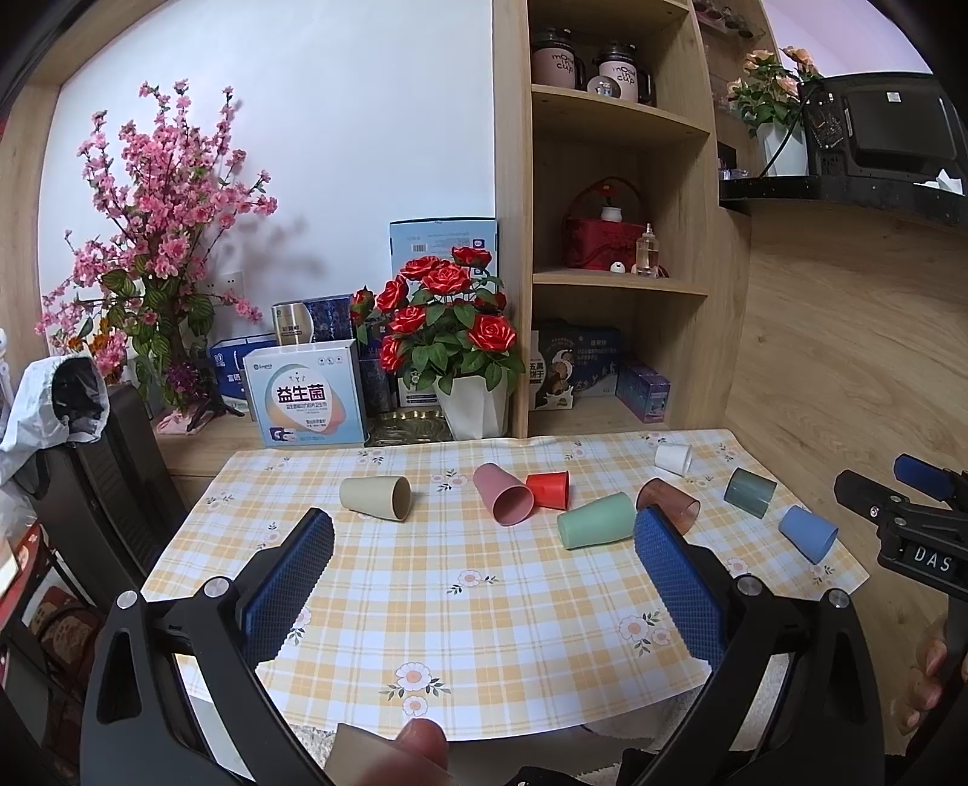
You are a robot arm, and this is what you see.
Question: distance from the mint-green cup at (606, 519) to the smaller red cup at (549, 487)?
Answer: ~4.5 inches

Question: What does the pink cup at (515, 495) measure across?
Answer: ~2.4 inches

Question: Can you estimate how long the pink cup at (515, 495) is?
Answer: ~4.5 inches

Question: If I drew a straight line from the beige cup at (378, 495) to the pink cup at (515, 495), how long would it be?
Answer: ~8.7 inches

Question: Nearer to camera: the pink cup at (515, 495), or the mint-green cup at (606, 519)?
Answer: The mint-green cup

